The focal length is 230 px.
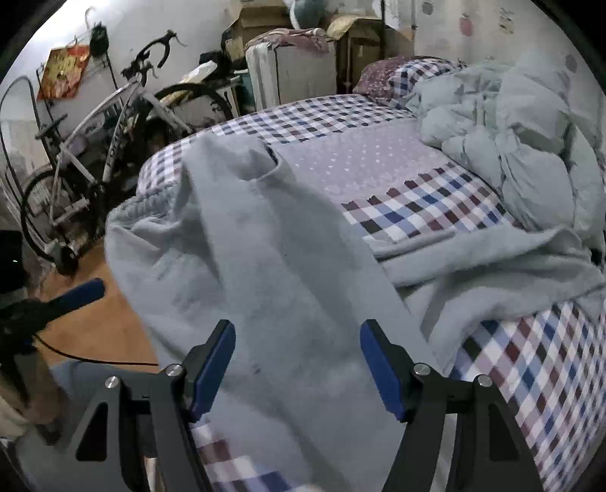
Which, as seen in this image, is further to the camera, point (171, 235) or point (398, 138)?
point (398, 138)

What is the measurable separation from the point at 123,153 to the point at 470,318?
1781 millimetres

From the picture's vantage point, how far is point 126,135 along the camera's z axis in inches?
38.12

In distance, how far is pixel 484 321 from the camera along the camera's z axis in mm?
201

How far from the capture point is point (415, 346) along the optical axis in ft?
0.511

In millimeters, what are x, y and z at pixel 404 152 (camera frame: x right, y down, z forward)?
(230, -238, 429)

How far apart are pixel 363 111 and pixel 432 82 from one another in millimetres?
259

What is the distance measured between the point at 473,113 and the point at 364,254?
0.541m

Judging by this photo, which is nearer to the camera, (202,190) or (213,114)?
(202,190)

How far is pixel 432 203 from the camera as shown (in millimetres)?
327

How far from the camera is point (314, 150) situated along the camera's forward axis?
17.49 inches

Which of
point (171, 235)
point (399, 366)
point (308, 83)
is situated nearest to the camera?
point (399, 366)

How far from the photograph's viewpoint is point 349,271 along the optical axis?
191mm

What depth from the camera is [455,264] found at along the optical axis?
8.31 inches

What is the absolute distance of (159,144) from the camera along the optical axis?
115.0cm

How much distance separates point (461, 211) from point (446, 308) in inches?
8.13

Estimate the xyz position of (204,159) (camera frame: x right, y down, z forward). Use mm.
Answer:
(-84, -92, 181)

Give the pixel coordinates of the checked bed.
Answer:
(530,363)
